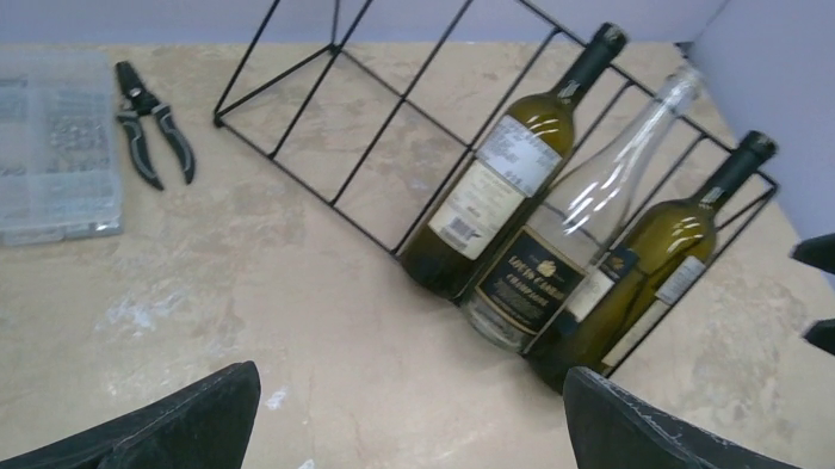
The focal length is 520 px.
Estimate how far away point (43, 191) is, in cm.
45.5
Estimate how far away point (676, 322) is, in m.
0.639
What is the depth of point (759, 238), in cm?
74.7
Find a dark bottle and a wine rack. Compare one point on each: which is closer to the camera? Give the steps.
Dark bottle: at (494, 193), depth ≈ 47.5 cm
Wine rack: at (333, 50), depth ≈ 66.5 cm
Depths: 47.5 < 66.5
Closer to the camera: dark bottle
